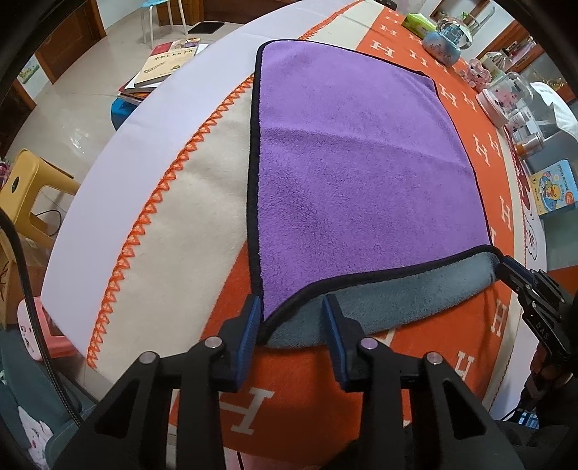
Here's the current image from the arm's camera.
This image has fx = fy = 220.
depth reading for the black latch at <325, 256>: not in frame
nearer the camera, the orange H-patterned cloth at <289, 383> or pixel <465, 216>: the orange H-patterned cloth at <289, 383>
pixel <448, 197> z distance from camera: 19.1 cm
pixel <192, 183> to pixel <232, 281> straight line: 7.8 cm
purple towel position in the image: <354, 162>
